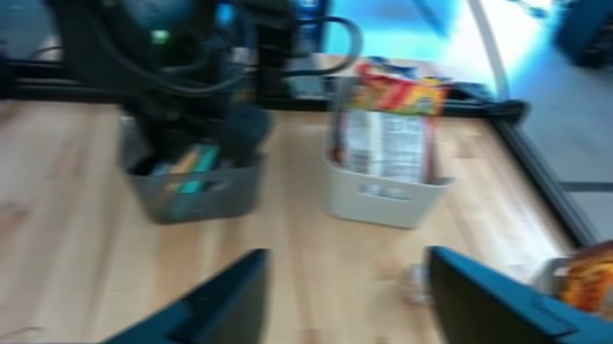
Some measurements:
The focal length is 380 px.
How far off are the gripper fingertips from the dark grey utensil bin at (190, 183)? Distance is 0.296 metres.
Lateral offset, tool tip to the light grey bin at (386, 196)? 0.061 metres to the right, more or less.
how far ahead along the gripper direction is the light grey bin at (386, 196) The light grey bin at (386, 196): 0.288 metres.
